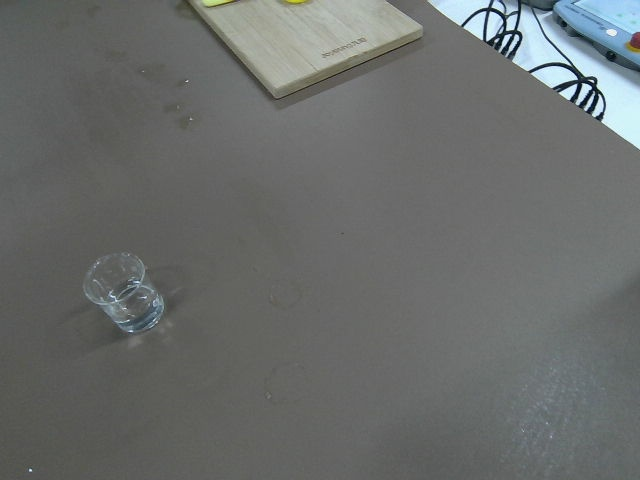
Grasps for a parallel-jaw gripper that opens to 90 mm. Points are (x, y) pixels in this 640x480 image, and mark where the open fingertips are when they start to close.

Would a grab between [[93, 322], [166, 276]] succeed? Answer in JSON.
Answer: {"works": true}

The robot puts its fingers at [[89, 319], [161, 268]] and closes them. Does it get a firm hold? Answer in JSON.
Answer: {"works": true}

